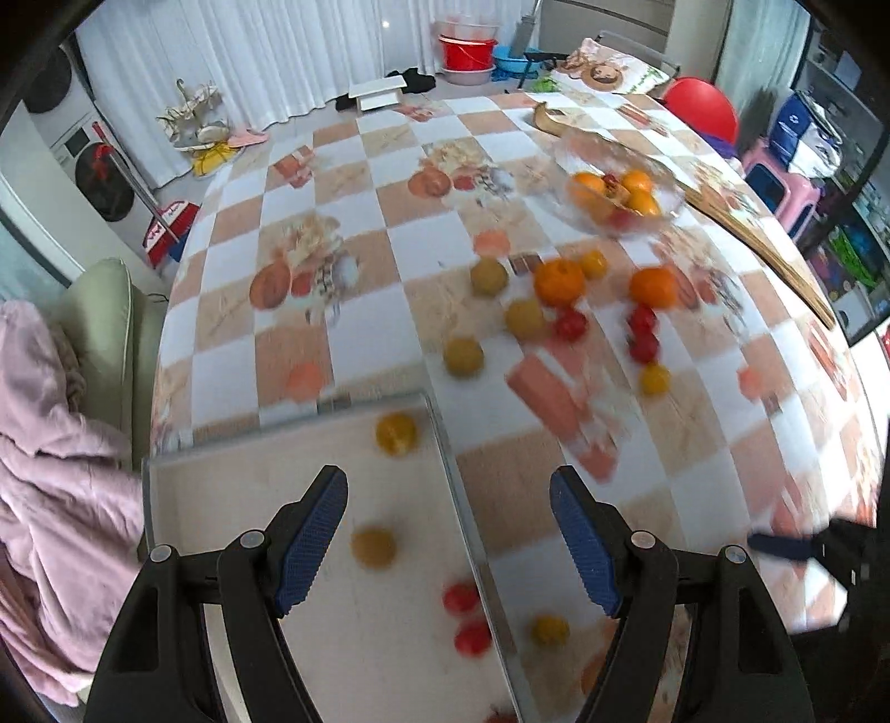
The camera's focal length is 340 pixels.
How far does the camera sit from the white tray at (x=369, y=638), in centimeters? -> 15.5 cm
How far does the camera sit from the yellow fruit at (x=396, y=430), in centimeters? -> 18.4 cm
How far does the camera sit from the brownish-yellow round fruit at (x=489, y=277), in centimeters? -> 22.4 cm
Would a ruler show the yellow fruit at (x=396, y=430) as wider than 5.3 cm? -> No
